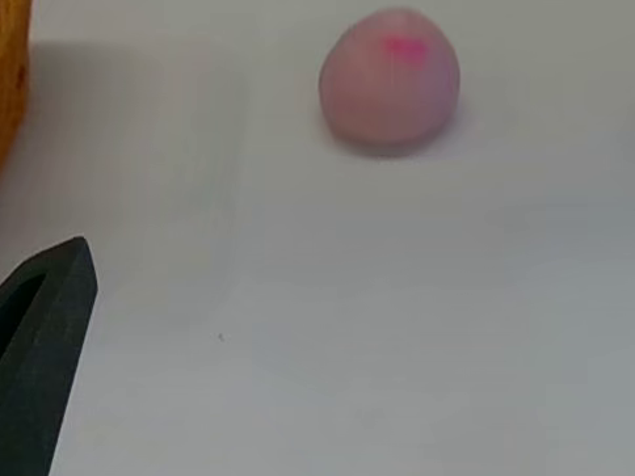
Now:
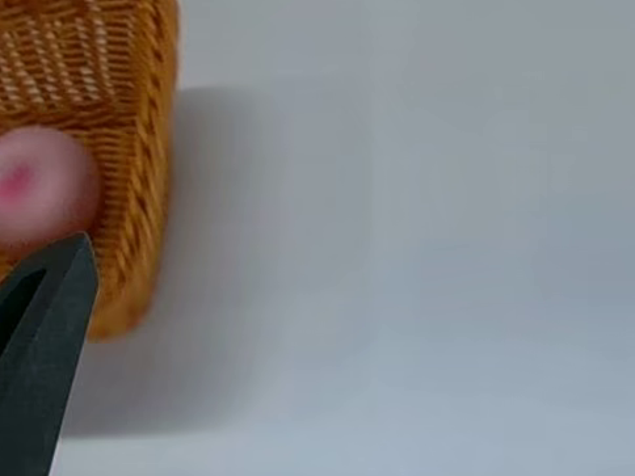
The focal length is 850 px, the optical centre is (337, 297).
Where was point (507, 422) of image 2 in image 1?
[380, 349]
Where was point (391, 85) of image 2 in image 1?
[276, 52]
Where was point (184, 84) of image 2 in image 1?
[55, 38]
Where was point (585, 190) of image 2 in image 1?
[474, 145]
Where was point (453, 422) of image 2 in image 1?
[316, 347]
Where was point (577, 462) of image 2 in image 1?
[461, 391]
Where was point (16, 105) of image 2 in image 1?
out of view
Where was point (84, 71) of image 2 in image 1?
out of view
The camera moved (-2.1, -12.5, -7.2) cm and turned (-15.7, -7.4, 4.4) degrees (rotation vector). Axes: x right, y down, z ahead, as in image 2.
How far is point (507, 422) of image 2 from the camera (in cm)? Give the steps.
Match in image 1: (380, 349)
Lens distortion: small
Corrected for the turn = (380, 349) rotated by (15.7, 7.4, -4.4) degrees = (489, 104)
Disparity in y = 104 - 422 = -318 px
Pixels from centre = 104 - 297 = -193 px
Depth = (focal length × move down - pixels from centre × move ahead) / disparity = (850 × (-12.5) - (-193) × (-7.2)) / (-318) = (-10625 - 1389.6) / (-318) = -12014.6 / (-318) = 37.8 cm
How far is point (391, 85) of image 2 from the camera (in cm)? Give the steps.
Match in image 1: (276, 52)
Lens distortion: small
Corrected for the turn = (276, 52) rotated by (15.7, 7.4, -4.4) degrees = (355, -227)
Disparity in y = -227 - 85 = -312 px
Pixels from centre = -227 - 297 = -524 px
Depth = (focal length × move down - pixels from centre × move ahead) / disparity = (850 × (-12.5) - (-524) × (-7.2)) / (-312) = (-10625 - 3772.8) / (-312) = -14397.8 / (-312) = 46.1 cm
